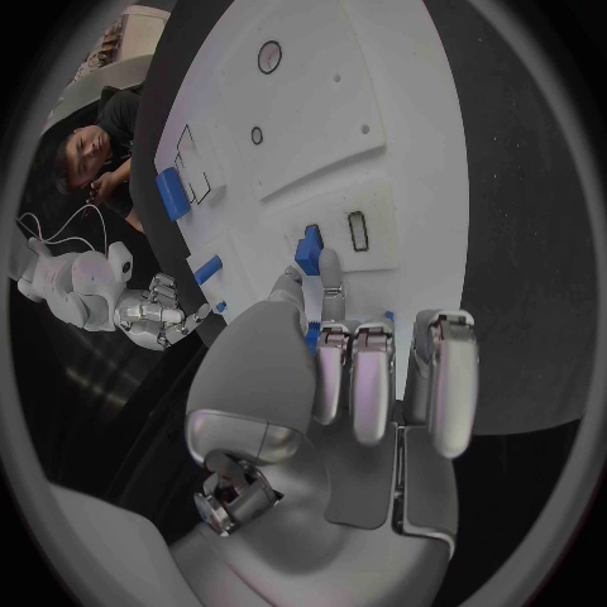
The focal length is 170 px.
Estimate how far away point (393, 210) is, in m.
0.096
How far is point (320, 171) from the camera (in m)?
0.111
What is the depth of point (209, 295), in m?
0.286
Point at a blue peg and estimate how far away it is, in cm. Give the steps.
Location: (309, 247)
Opposite edges: (297, 247), (321, 251)
Size in the image = sqrt((321 - 297)^2 + (251 - 247)^2) = 24 px
Actual size ≈ 1.9 cm
Distance from the camera = focal length * actual size / size in the image = 170 * 1.9 / 24 = 13.5 cm
